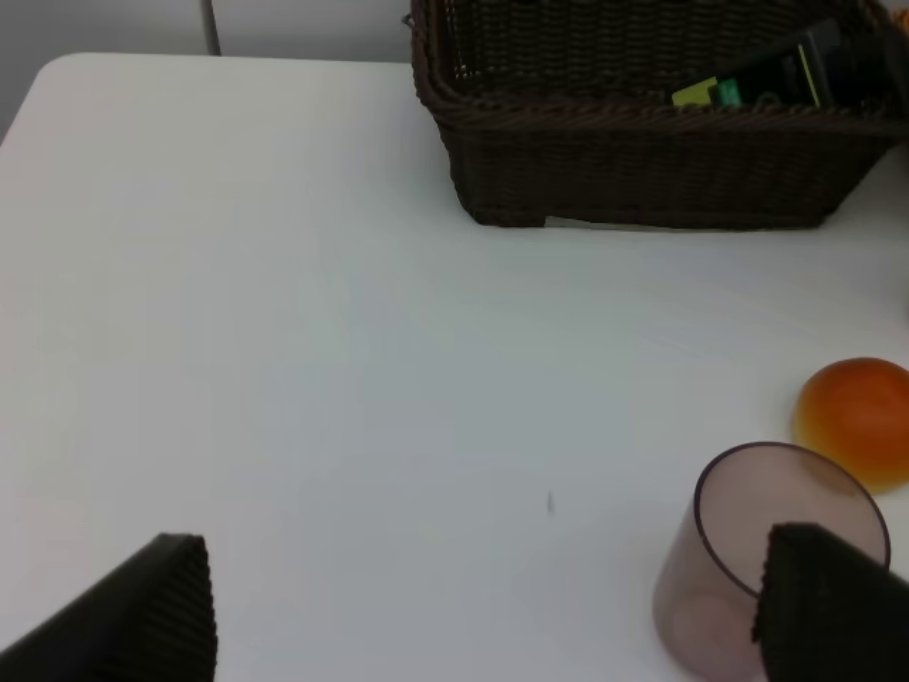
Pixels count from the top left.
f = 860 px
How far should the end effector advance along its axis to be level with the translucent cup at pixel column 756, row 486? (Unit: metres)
roughly 0.186 metres

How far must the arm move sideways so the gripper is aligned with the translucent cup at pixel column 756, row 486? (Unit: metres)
right 0.112 metres

